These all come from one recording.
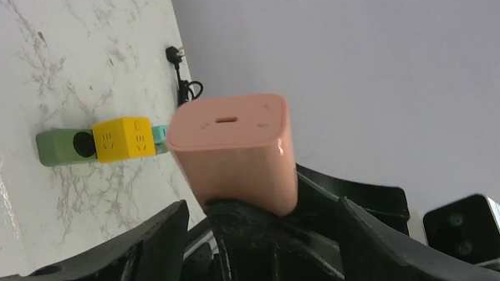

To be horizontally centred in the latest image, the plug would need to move right.
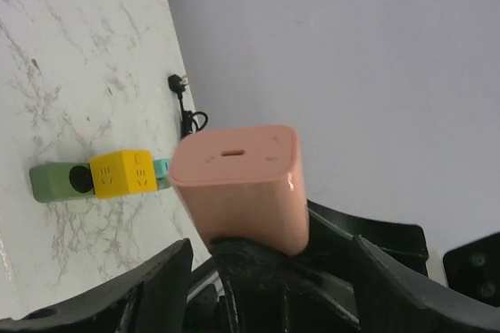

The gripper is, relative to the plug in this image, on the right.
